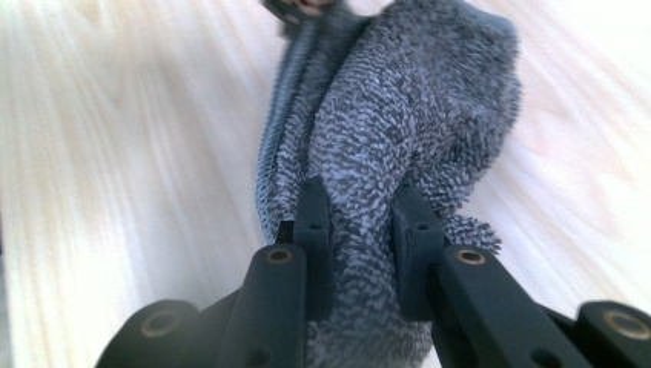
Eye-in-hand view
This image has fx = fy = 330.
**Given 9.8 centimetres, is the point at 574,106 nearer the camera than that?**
No

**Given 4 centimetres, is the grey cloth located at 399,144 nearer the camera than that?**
No

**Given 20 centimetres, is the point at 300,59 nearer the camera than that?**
Yes

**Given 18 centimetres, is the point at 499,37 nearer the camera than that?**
Yes

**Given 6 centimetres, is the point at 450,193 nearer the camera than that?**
No

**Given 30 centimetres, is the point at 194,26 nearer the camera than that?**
Yes

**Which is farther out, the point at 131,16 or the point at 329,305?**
point at 131,16

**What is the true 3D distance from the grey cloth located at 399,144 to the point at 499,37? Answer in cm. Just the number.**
7

